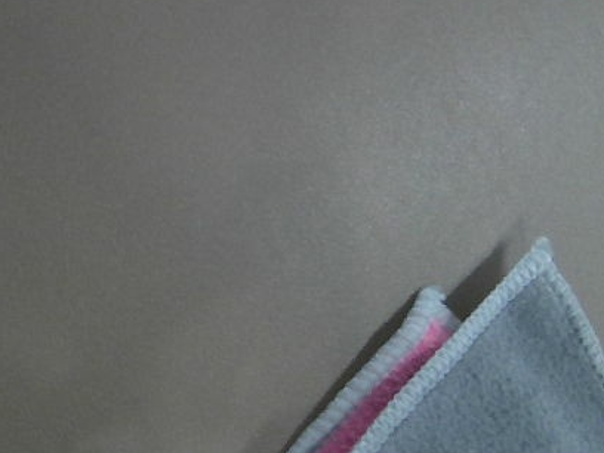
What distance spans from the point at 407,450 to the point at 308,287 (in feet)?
0.163

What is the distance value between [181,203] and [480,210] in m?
0.091

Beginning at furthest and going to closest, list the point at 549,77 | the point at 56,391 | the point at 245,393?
the point at 549,77
the point at 245,393
the point at 56,391

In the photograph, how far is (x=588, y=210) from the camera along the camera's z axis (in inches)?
8.82

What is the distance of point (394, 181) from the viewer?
0.190 meters

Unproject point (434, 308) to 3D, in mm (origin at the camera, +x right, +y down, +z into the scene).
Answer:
(36, 23, 191)

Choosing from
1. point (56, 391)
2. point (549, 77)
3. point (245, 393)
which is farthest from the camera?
point (549, 77)

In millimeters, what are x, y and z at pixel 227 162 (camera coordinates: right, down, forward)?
(-18, -16, 167)

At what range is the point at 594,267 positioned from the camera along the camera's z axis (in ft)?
0.737

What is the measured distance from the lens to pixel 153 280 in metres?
0.158

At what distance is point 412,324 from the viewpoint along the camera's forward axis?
185 millimetres

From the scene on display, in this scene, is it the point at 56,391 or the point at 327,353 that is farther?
the point at 327,353

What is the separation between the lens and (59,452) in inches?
5.78

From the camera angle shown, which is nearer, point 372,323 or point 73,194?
point 73,194

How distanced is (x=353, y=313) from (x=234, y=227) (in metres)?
0.041

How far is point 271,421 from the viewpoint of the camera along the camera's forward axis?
0.171 metres

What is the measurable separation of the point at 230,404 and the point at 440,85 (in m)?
0.105

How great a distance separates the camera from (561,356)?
0.210 m

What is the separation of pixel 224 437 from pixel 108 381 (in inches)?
1.27

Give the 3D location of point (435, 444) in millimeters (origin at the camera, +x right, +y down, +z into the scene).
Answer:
(36, 58, 185)

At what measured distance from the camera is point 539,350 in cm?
20.6
